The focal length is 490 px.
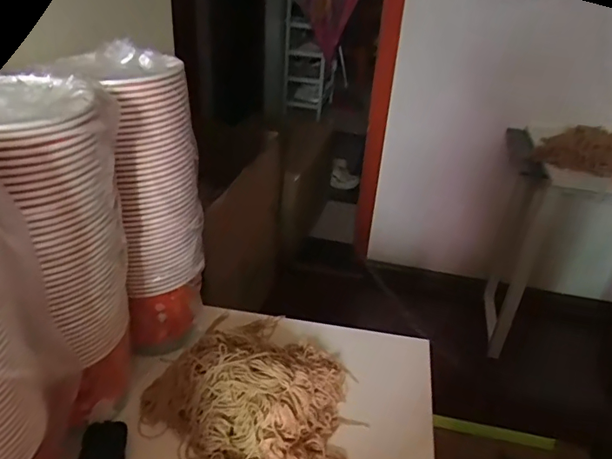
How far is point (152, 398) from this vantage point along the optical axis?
66.3cm

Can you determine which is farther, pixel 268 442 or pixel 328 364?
pixel 328 364

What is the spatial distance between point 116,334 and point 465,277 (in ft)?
6.071

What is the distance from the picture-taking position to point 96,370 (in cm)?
61.2

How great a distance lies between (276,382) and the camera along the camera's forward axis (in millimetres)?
649

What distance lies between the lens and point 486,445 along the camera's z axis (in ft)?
3.131

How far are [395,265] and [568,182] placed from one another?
2.871 ft

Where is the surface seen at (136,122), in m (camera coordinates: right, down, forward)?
(-0.196, -0.124, 0.563)

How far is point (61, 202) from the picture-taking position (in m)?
0.455

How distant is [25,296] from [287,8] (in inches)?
103.20

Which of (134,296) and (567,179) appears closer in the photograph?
(134,296)

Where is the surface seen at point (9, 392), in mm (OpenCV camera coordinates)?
(-256, 141, 422)

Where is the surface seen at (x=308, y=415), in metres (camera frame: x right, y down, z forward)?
(0.003, 0.252, 0.661)

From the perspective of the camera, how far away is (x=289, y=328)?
2.702 feet

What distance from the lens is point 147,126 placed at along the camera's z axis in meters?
0.574

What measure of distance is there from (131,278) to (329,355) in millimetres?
319

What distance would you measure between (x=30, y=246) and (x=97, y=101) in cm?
15.5

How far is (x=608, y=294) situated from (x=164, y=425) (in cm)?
222.5

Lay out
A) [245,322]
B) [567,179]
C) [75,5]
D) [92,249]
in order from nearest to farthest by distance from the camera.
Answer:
[92,249]
[245,322]
[75,5]
[567,179]

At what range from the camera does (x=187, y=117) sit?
62.2cm

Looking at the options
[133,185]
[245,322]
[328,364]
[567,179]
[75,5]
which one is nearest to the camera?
[133,185]

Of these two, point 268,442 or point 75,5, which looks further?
point 75,5

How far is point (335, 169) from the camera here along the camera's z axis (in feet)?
9.350
